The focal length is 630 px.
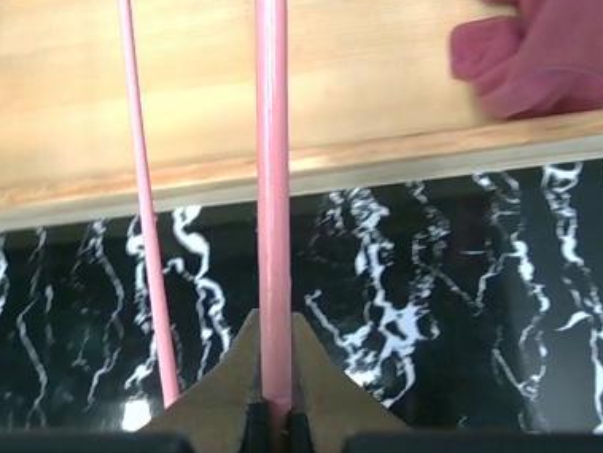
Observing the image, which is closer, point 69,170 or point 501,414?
point 501,414

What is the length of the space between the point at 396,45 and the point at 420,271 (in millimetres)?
180

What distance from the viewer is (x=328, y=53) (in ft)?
1.646

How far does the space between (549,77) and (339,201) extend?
0.188 m

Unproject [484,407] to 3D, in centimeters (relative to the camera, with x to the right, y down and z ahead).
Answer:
(12.4, 12.4, 42.3)

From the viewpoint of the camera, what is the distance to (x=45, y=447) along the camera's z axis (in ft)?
0.108

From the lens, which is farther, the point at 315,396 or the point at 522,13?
the point at 522,13

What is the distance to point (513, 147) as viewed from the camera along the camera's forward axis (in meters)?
0.425

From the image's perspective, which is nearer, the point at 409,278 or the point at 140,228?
the point at 409,278

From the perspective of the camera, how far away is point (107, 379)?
46.1 centimetres

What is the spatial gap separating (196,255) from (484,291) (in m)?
0.215

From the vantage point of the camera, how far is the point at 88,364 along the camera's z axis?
18.35 inches

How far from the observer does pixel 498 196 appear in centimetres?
46.0

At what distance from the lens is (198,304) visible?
1.535 ft

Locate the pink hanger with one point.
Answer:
[272,96]

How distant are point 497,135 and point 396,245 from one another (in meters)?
0.104

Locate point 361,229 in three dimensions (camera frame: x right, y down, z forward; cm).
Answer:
(4.5, 0.3, 46.7)

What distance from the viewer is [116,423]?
17.79 inches
